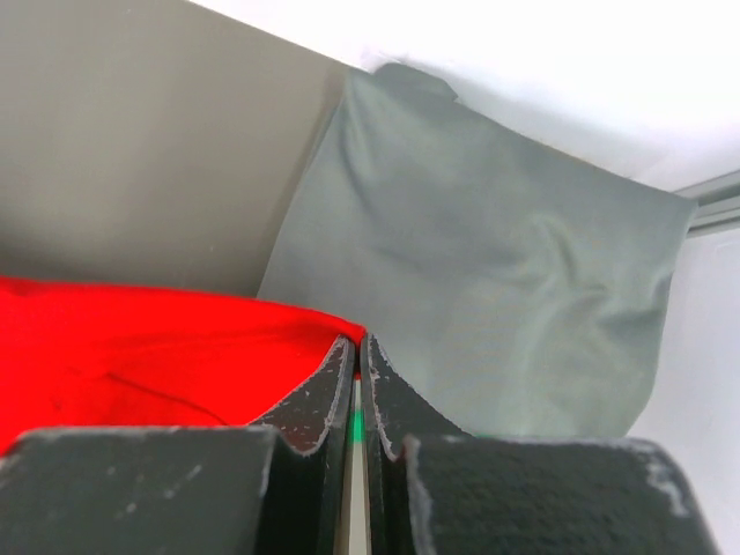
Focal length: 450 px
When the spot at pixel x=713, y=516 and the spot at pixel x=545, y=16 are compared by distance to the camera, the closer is the spot at pixel x=545, y=16.
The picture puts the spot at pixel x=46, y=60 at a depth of 25.7 cm.
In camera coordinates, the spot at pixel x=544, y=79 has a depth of 27.9 cm.
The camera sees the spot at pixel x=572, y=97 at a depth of 28.8 cm.
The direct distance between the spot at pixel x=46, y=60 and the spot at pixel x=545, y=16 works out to 27.8 cm.
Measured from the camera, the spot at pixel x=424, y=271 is 24.4 cm away.
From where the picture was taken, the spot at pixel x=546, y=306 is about 25.1 cm away.
